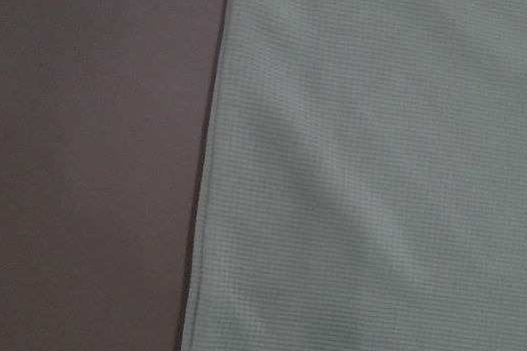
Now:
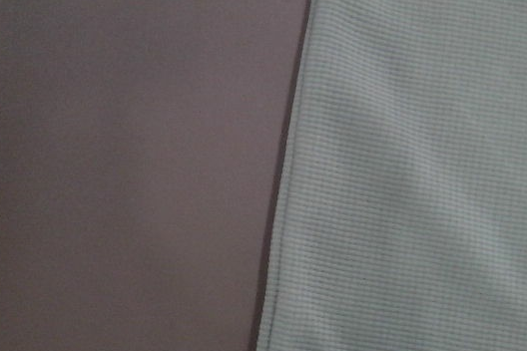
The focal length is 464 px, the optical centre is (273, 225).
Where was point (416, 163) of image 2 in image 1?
[323, 160]
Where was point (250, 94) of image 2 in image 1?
[171, 98]
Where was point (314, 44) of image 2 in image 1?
[230, 52]
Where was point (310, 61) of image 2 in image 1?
[227, 68]
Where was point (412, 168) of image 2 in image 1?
[320, 165]
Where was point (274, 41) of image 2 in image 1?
[193, 50]
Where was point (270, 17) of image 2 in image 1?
[189, 27]
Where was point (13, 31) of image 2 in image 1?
out of view
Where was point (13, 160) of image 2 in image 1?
out of view
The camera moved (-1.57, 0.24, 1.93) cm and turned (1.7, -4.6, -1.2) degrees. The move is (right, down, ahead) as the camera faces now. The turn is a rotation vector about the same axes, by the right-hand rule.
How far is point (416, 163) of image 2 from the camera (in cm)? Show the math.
In image 1: (323, 160)
Lens distortion: small
Corrected for the turn = (323, 160) rotated by (-1.7, 4.6, 1.2) degrees = (362, 175)
Shift in x = 362 − 416 = -54 px
Pixels from centre = 362 − 273 = 89 px
Depth = (focal length × move right − pixels from centre × move ahead) ÷ shift = (464 × (-1.57) − 89 × 1.93) ÷ (-54) = (-728.48 − 171.77) ÷ (-54) = -900.25 ÷ (-54) = 16.7 cm
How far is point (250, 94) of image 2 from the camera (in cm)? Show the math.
In image 1: (171, 98)
Lens distortion: small
Corrected for the turn = (171, 98) rotated by (-1.7, 4.6, 1.2) degrees = (213, 113)
Shift in x = 213 − 250 = -37 px
Pixels from centre = 213 − 273 = -60 px
Depth = (focal length × move right − pixels from centre × move ahead) ÷ shift = (464 × (-1.57) − (-60) × 1.93) ÷ (-37) = (-728.48 − (-115.8)) ÷ (-37) = -612.68 ÷ (-37) = 16.6 cm
